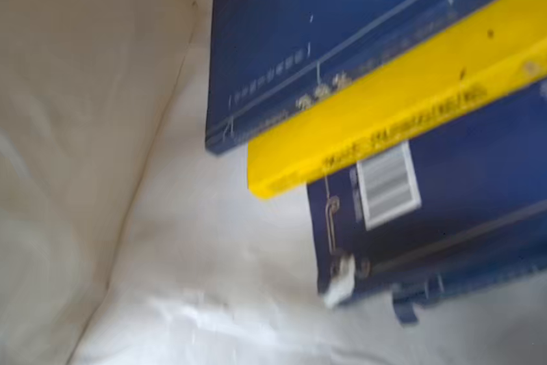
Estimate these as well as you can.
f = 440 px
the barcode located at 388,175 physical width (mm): 20
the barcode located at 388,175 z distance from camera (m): 0.17
